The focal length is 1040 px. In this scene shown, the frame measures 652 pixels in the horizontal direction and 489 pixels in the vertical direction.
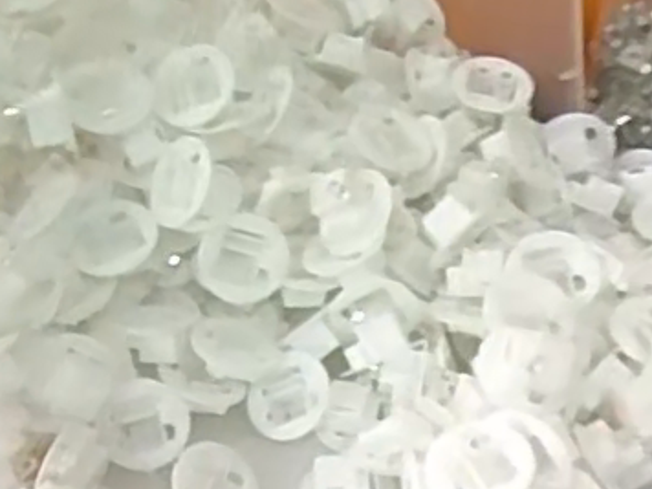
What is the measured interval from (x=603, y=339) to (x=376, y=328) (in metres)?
0.082

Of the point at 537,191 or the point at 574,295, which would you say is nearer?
the point at 574,295

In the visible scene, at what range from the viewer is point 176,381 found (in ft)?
1.211

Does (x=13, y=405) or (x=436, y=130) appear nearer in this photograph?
(x=13, y=405)

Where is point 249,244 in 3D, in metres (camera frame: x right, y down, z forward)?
(-0.028, 0.000, 0.379)

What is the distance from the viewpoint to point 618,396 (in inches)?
14.08

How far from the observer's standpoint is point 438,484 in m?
0.331

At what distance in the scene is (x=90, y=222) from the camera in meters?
0.378

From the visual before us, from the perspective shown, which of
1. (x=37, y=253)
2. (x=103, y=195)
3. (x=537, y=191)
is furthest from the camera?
(x=537, y=191)

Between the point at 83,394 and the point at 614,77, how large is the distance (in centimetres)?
26.8

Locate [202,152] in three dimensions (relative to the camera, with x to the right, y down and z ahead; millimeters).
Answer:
(-43, -32, 365)

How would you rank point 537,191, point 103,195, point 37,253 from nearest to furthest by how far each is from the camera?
point 37,253
point 103,195
point 537,191

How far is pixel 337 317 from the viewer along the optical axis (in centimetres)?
38.5

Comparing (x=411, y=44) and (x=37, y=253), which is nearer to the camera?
(x=37, y=253)

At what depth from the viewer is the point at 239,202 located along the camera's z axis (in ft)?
1.241

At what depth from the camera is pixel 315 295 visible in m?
0.397

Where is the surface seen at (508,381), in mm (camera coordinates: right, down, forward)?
(60, 45, 344)

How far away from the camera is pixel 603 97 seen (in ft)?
1.534

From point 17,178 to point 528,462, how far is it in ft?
0.714

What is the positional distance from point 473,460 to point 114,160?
0.563 ft

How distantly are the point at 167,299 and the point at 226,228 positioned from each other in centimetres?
4.8

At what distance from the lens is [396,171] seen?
39.7 cm

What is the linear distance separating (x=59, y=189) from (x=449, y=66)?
0.564 feet
